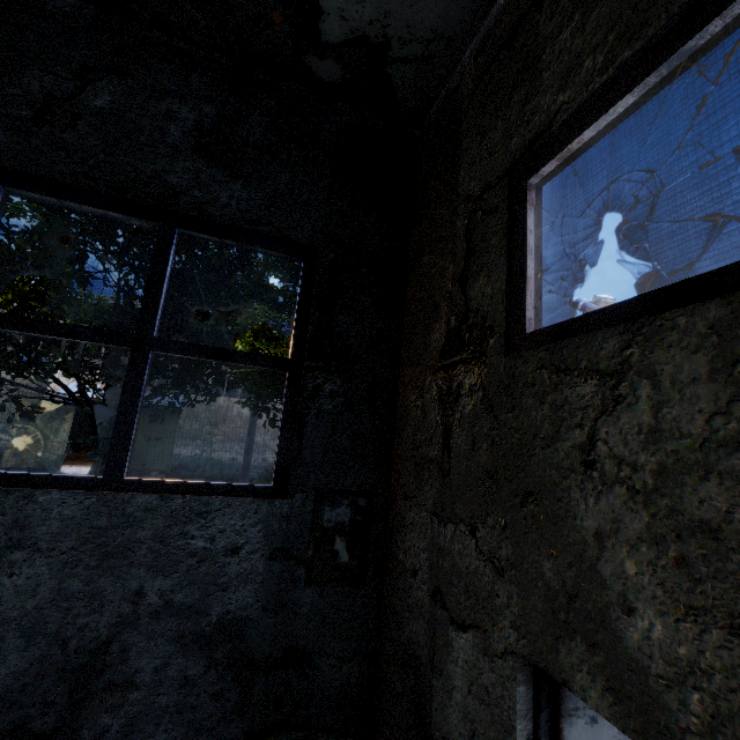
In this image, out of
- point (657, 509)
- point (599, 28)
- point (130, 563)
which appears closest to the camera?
point (657, 509)

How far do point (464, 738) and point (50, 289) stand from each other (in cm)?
897

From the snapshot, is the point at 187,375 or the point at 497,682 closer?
the point at 497,682

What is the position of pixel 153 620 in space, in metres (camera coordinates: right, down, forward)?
(-1.69, 1.95, 2.88)

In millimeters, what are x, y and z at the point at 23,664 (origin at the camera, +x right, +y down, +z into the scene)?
(-2428, 2063, 2594)

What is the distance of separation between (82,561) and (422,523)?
8.55ft

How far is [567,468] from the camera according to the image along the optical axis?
177 centimetres

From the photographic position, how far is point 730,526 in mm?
1170

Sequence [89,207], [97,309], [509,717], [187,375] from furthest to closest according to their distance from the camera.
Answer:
[97,309]
[187,375]
[89,207]
[509,717]

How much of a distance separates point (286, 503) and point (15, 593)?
1.94m

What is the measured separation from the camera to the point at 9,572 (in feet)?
8.68

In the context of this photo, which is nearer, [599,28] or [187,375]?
[599,28]

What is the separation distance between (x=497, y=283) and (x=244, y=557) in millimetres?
2990

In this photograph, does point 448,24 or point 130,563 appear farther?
point 448,24

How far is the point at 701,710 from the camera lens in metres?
1.17

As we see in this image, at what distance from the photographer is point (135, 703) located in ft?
9.07

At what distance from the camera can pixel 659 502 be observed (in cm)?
137

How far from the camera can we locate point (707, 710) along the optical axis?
1156mm

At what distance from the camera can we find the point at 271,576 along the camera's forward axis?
320 cm

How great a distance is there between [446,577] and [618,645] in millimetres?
1262

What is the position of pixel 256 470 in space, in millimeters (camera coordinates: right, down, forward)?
(-7513, 6597, 24406)

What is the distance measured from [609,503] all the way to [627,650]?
20.7 inches

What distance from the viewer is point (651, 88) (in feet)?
5.82
